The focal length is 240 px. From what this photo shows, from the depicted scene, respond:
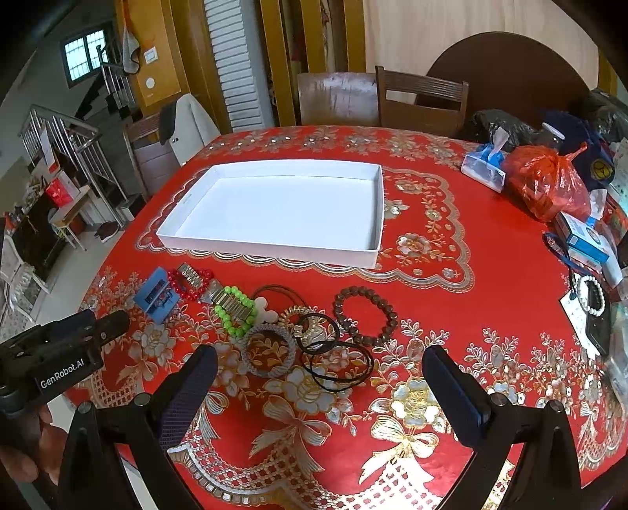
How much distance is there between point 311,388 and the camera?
0.703ft

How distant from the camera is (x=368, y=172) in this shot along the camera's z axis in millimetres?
390

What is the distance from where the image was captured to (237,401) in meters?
0.21

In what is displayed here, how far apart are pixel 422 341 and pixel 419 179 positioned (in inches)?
12.67

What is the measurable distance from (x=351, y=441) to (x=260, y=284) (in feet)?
0.67

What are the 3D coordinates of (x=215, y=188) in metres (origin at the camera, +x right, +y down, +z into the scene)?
(-0.203, -0.181, 0.434)

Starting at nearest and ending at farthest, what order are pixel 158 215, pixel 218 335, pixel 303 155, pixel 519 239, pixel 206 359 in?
pixel 206 359 → pixel 218 335 → pixel 519 239 → pixel 158 215 → pixel 303 155

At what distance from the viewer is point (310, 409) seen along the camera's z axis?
0.20 metres

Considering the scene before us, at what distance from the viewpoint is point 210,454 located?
0.17 meters

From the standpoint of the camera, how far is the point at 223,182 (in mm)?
444

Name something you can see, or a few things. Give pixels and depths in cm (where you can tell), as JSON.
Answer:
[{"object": "shallow white tray", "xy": [377, 220]}, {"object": "green bead bracelet", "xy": [234, 312]}, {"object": "orange plastic bag", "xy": [546, 181]}, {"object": "brown bead bracelet", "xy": [365, 316]}, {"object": "tissue pack", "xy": [485, 167], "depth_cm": 37.1}, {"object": "red bead bracelet", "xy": [188, 285]}]

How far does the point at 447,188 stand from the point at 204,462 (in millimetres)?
548

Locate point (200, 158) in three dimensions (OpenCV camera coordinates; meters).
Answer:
(-0.323, -0.333, 0.557)

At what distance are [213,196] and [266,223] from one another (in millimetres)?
157

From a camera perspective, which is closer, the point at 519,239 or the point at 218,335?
the point at 218,335

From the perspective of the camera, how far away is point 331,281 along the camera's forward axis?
285 millimetres

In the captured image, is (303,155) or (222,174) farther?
(303,155)

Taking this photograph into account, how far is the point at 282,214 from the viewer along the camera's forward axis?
1.178ft
